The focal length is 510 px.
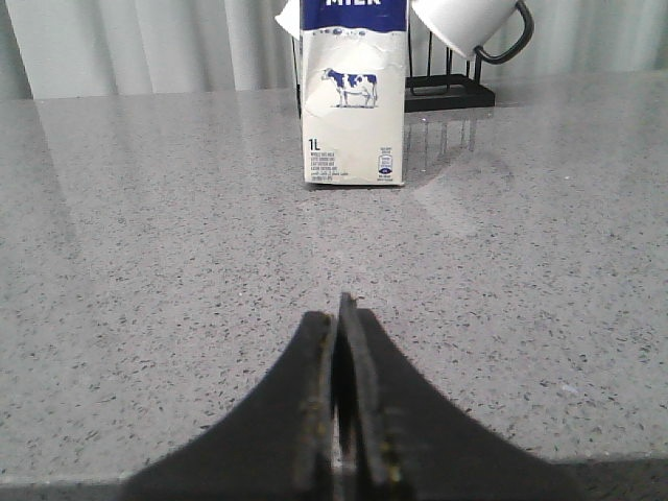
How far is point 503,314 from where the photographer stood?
24.3cm

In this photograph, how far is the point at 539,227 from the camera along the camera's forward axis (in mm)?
320

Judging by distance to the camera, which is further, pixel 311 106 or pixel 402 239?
pixel 311 106

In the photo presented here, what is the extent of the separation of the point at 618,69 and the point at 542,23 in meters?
0.15

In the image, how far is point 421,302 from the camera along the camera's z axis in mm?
254

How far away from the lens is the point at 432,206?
35.5cm

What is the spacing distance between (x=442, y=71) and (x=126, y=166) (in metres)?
0.49

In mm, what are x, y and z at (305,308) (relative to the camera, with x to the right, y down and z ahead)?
(-15, 40, 255)

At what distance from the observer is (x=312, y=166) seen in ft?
1.25

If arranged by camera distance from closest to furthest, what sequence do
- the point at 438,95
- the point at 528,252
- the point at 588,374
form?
1. the point at 588,374
2. the point at 528,252
3. the point at 438,95

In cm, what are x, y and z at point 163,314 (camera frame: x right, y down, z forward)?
(-8.6, 4.4, 25.6)

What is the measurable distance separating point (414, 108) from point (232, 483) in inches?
22.27

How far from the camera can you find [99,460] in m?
0.18

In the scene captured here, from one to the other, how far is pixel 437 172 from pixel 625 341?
0.22 m

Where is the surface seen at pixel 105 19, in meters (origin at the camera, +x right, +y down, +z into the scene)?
(-0.320, -0.291, 0.721)

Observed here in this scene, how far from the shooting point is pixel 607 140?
0.46 metres

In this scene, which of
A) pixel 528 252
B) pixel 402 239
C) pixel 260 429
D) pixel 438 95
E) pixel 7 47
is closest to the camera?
pixel 260 429

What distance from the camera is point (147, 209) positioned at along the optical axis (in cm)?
37.6

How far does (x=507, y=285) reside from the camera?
26.5 cm

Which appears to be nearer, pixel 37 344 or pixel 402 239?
pixel 37 344

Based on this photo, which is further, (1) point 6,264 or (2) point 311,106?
(2) point 311,106

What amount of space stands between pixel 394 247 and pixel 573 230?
4.37 inches

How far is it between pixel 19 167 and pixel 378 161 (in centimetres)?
33.8
